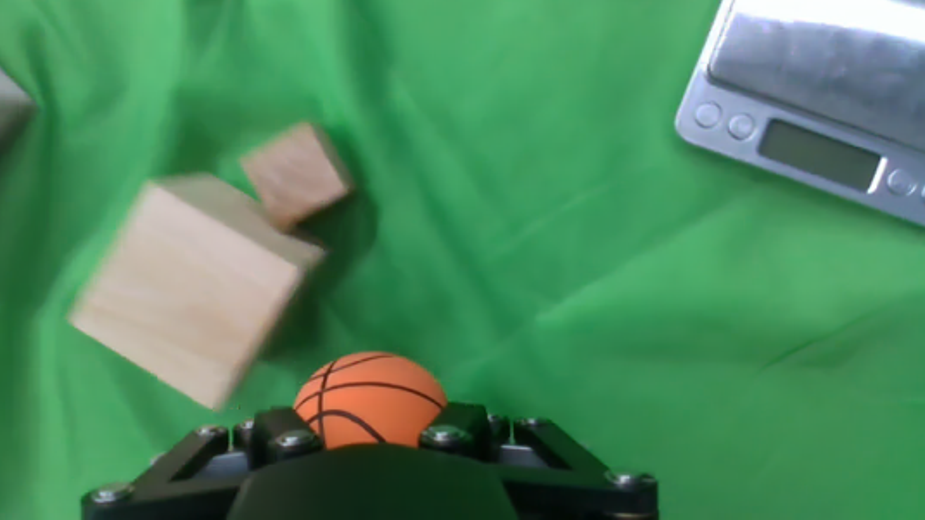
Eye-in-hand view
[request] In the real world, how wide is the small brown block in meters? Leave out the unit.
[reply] 0.032
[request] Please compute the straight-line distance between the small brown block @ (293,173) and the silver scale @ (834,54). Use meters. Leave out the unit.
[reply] 0.200
